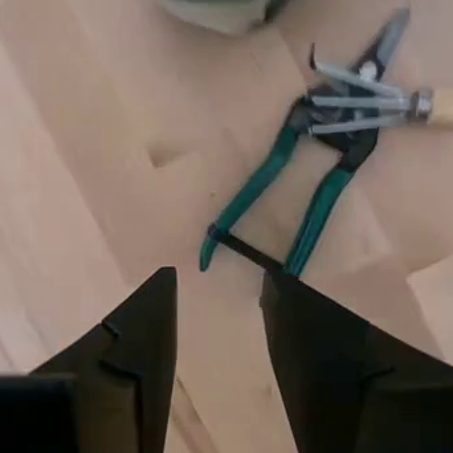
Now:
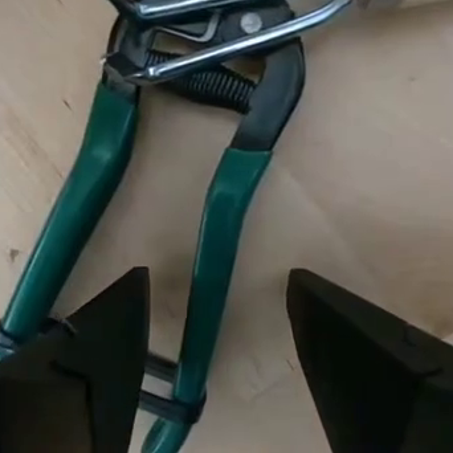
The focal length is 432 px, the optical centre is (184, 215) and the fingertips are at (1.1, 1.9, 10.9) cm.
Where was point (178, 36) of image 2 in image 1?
[324, 114]
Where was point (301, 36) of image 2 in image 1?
[379, 127]
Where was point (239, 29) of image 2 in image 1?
[352, 117]
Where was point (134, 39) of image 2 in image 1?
[303, 110]
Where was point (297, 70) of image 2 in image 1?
[373, 139]
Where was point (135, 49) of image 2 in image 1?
[302, 115]
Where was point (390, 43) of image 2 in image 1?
[418, 138]
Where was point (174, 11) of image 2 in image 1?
[324, 105]
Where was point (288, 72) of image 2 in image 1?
[368, 139]
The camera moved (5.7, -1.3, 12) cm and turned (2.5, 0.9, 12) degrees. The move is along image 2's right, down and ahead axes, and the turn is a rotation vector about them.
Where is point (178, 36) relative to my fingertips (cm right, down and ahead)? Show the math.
Match in image 1: (324, 114)
Lens distortion: small
With the camera's turn undone = (324, 114) rotated by (-2.5, -0.9, -12) degrees = (293, 108)
Shift in x = 293 − 178 = 115 px
Pixels from centre = 293 − 184 = 109 px
Depth = (focal length × move right − pixels from centre × move ahead) / shift = (432 × 5.7 − 109 × 12) / 115 = (2462.4 − 1308) / 115 = 1154.4 / 115 = 10.0 cm
Right of the camera = (x − centre x) × depth / focal length = (178 − 184) × 10.0 / 432 = -0.1 cm
Down from the camera = (y − centre y) × depth / focal length = (36 − 215) × 10.0 / 432 = -4.1 cm
Offset = (right, down, depth) − fingertips = (-0.1, -4.1, 10.0) − (1.1, 1.9, 10.9) = (-1.2, -6.0, -0.9) cm
If I closed now, would that point be between the fingertips? no
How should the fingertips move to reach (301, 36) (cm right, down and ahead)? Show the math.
Match in image 1: (379, 127)
Lens distortion: small
With the camera's turn undone = (379, 127) rotated by (-2.5, -0.9, -12) degrees = (349, 110)
Shift in y = 110 − 36 = 74 px
Pixels from centre = 110 − 215 = -105 px
Depth = (focal length × move down − pixels from centre × move ahead) / shift = (432 × (-1.3) − (-105) × 12) / 74 = (-561.6 − (-1260)) / 74 = 698.4 / 74 = 9.4 cm
Right of the camera = (x − centre x) × depth / focal length = (301 − 184) × 9.4 / 432 = 2.5 cm
Down from the camera = (y − centre y) × depth / focal length = (36 − 215) × 9.4 / 432 = -3.9 cm
Offset = (right, down, depth) − fingertips = (2.5, -3.9, 9.4) − (1.1, 1.9, 10.9) = (1.4, -5.8, -1.5) cm
If I closed now, would that point be between the fingertips? no
